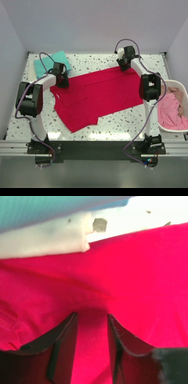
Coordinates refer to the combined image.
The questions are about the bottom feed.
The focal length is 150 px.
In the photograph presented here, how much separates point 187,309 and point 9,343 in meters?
0.188

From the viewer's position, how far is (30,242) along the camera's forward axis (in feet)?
0.364

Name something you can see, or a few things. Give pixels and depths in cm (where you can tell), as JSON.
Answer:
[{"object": "folded teal t-shirt", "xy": [32, 212]}, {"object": "cream t-shirt", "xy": [32, 240], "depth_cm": 11.0}]

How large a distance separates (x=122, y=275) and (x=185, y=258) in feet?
0.220

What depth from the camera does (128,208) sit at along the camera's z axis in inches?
5.31

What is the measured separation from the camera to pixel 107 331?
0.159 meters

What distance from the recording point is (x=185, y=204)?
0.461 feet

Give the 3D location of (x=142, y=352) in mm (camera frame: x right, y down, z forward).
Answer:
(20, 25, 61)

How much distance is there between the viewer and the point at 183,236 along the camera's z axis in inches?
5.56

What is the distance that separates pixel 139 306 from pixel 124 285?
1.17 inches

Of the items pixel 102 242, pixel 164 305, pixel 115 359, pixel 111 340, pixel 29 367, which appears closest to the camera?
pixel 29 367

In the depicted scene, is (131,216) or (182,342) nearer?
(131,216)

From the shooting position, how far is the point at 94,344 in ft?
0.529

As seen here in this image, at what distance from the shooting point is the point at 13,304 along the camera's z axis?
135mm

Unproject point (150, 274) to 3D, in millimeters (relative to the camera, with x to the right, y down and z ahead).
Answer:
(55, -15, 146)

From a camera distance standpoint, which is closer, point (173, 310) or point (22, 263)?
point (22, 263)

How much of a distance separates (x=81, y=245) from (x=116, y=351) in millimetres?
81

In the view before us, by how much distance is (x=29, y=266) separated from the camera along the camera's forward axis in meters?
0.129
